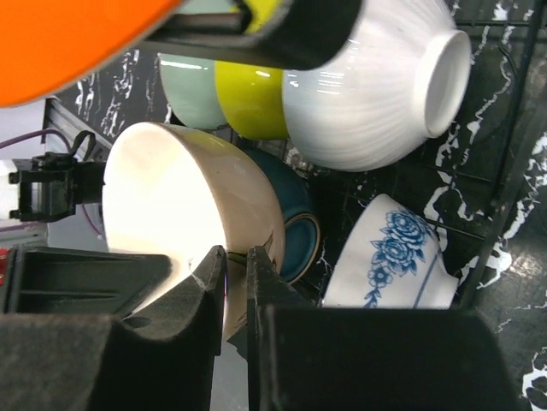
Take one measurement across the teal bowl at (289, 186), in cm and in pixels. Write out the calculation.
True span ~ 9.1 cm
Edges: (271, 155), (306, 270)
Span in the image = sqrt((306 - 271)**2 + (270 - 155)**2) = 120 px
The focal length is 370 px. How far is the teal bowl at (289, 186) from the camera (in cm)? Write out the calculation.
Distance = focal length * true span / span in the image = 370 * 9.1 / 120 = 28.1 cm
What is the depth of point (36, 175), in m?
0.45
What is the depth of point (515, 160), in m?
0.23
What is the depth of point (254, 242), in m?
0.15
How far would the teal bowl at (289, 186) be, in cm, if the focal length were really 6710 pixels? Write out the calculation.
Distance = focal length * true span / span in the image = 6710 * 9.1 / 120 = 508.8 cm
